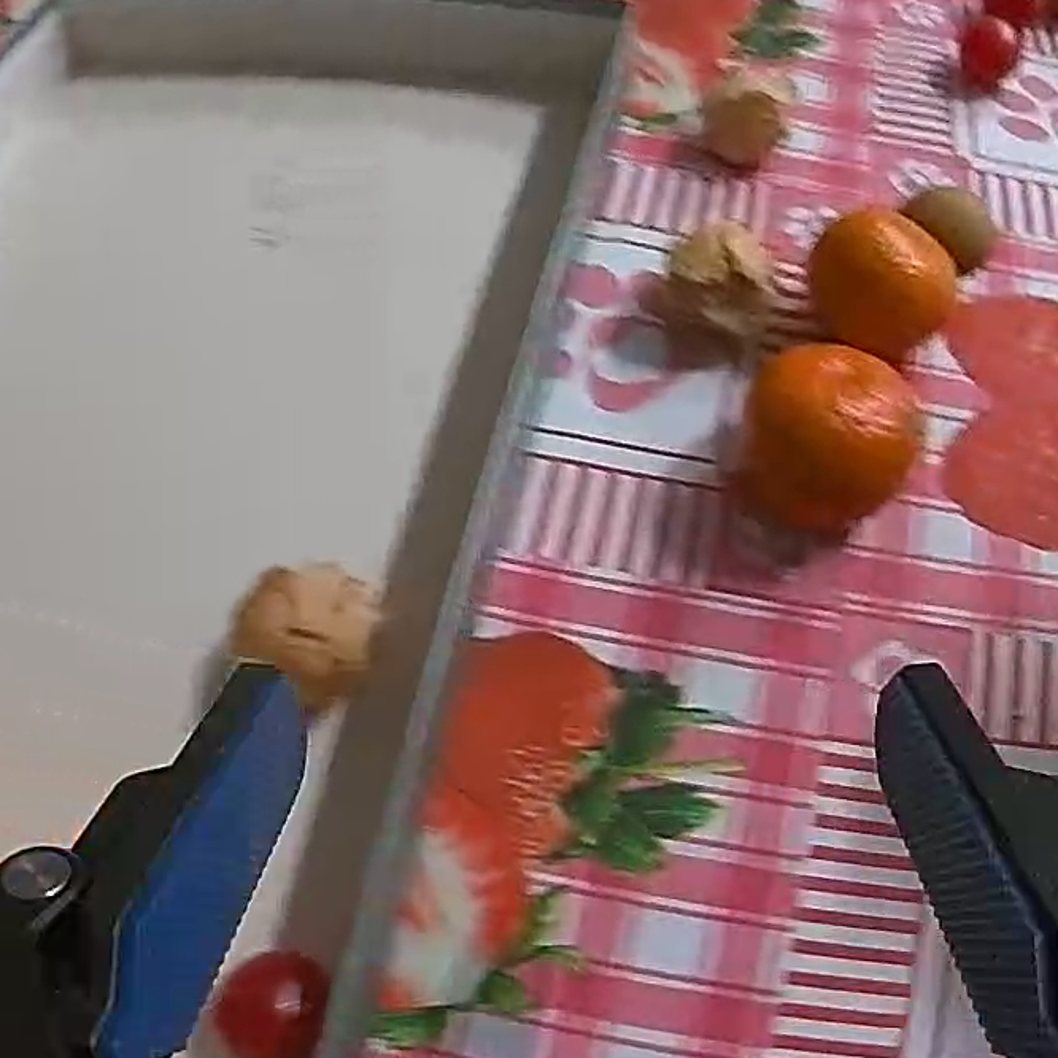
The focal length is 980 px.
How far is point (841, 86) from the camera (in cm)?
29.3
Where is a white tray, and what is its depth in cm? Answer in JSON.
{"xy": [213, 291], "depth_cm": 24.8}
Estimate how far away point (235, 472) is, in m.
0.218
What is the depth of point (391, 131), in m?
0.279
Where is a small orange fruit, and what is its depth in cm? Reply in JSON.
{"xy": [831, 434], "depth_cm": 18.8}
